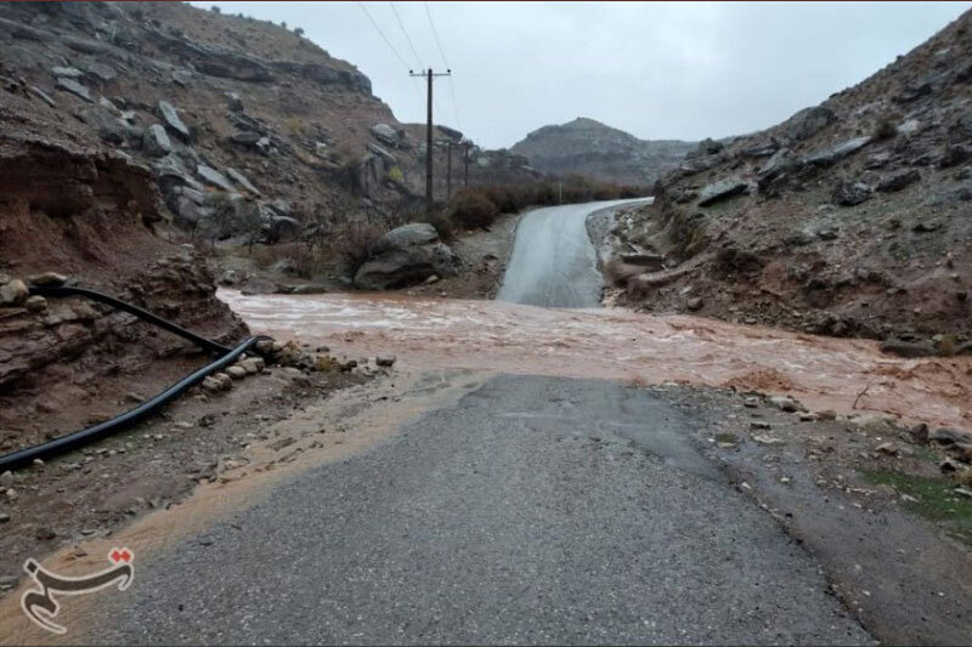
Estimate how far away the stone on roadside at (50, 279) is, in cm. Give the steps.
Opposite edges: (26, 279), (68, 278)
True size ≈ 35.0 cm
Apparent size = sqrt((68 - 26)^2 + (279 - 278)^2) = 42 px
Focal length ≈ 630 px
Distance from the camera = focal length * true size / apparent size = 630 * 35.0 / 42 = 525.0 cm
